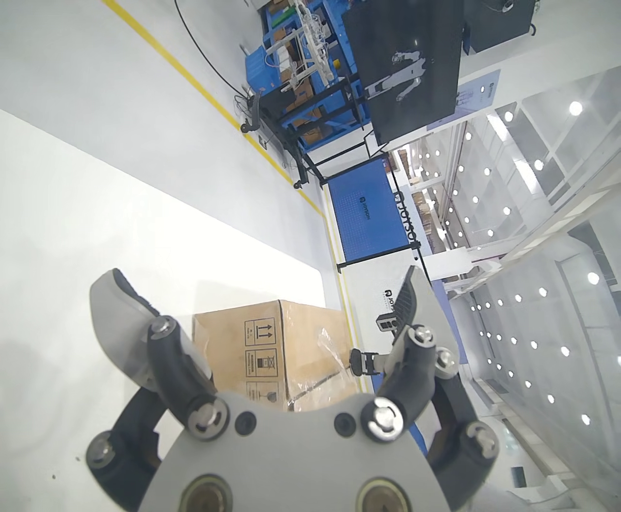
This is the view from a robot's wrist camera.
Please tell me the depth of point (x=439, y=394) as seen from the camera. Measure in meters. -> Approximately 0.074m.
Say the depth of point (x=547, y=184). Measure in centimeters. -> Approximately 338.4cm.
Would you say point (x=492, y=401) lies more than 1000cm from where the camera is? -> No.
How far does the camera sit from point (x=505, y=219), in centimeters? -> Approximately 437.9cm.
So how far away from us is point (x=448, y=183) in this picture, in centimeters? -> Approximately 539.9cm.
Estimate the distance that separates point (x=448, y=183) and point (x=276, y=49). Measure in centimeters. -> Approximately 481.6cm.
